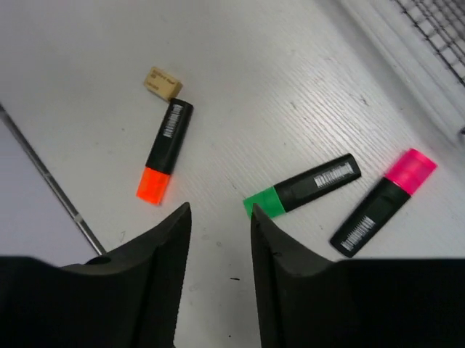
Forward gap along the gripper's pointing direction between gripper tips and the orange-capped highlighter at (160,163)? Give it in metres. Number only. 0.103
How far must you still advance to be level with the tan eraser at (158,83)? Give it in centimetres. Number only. 16.8
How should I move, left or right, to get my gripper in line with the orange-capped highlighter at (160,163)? left
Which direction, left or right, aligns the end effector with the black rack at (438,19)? right
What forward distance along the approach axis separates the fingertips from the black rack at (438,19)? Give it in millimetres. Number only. 171
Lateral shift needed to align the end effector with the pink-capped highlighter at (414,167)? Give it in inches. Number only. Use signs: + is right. +6.0
